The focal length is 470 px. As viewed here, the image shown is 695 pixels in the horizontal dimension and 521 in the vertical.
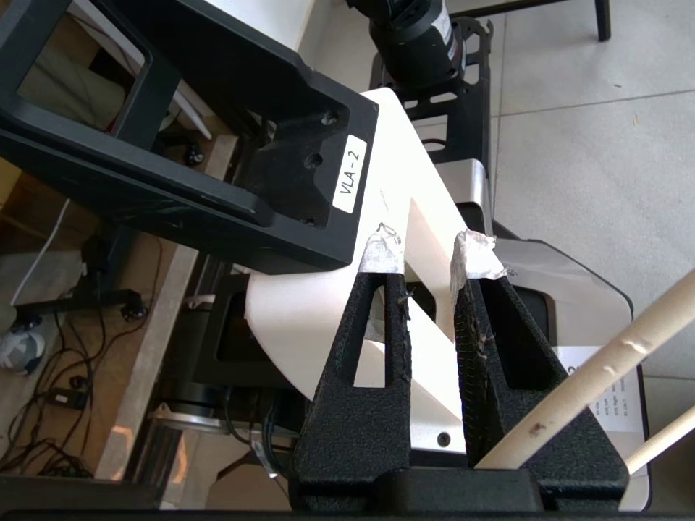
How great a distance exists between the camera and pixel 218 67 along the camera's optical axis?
0.731ft

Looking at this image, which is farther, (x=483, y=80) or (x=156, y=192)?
(x=483, y=80)

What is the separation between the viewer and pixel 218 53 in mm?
216

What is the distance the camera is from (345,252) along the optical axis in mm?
208

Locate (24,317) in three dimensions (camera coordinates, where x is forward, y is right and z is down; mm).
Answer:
(1346, -872, 155)

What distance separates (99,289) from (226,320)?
0.90 metres

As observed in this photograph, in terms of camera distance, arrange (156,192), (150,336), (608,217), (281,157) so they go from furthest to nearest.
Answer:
1. (150,336)
2. (608,217)
3. (281,157)
4. (156,192)

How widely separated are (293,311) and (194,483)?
1000 millimetres

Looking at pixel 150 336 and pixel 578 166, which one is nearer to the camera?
pixel 578 166

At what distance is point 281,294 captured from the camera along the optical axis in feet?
0.72

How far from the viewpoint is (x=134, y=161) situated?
16.8cm

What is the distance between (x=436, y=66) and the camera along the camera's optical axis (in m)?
0.53

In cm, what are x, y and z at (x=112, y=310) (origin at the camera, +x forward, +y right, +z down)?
(133.0, -63.3, 13.5)

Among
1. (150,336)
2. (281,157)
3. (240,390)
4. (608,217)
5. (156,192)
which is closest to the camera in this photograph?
(156,192)

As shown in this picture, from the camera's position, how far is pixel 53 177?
17.4cm

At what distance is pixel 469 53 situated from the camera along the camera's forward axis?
0.57m

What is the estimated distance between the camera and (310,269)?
21.3 cm

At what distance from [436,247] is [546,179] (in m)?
0.77

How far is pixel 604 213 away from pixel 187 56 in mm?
903

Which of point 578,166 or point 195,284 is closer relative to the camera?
point 578,166

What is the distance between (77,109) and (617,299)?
157.6 cm

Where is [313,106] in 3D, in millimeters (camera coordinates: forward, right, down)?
(237, -16, -77)

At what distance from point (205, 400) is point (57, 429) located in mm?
816
